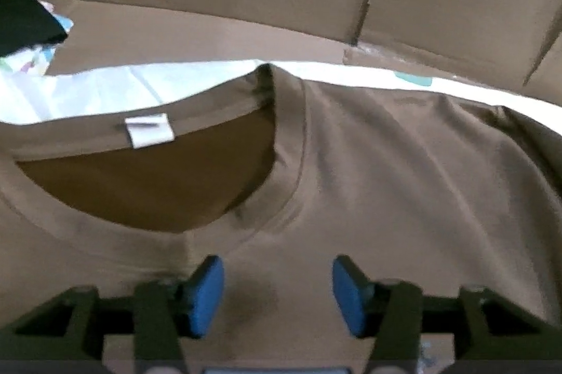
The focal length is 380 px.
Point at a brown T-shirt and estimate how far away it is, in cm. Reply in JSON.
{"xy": [410, 171], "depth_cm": 22.5}
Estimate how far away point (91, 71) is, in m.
0.238
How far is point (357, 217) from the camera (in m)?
0.200
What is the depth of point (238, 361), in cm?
14.3
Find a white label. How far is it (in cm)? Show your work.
Location: (149, 131)
Opposite edges: (127, 134), (170, 125)
Size in pixels = √((170 - 127)² + (134 - 125)²) = 44 px
Actual size ≈ 2.5 cm
Depth = focal length × actual size / size in pixels = 380 × 2.5 / 44 = 21.6 cm
